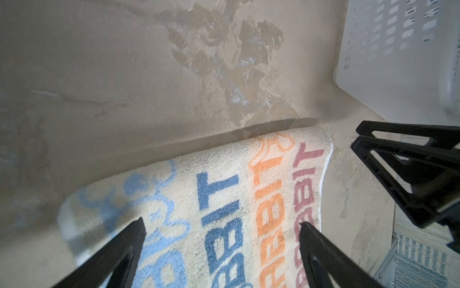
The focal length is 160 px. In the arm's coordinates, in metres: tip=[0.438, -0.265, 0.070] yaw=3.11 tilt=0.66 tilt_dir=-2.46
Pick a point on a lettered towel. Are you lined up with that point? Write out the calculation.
Lettered towel: pixel (222, 202)
Where the gripper would land if it went straight down: (194, 204)
Gap right in the picture ~ 0.028 m
Gap up in the picture ~ -0.005 m
Picture right, in the arm's axes = (cos(yaw), sin(yaw)) = (cos(3.11), sin(3.11)) = (-1.000, 0.032)
Picture up, in the arm's axes = (-sin(yaw), cos(yaw)) = (-0.032, -1.000)
Move = gap right * picture right + gap up * picture up = 0.028 * (-1.000, 0.032) + (-0.005) * (-0.032, -1.000) = (-0.028, 0.006) m
Goal = tip + move = (0.438, -0.265) + (-0.028, 0.006) = (0.410, -0.259) m
Distance to move = sqrt((-0.028)**2 + 0.006**2) = 0.029 m
Lined up (within 0.02 m)? 0.029 >= 0.02, so no
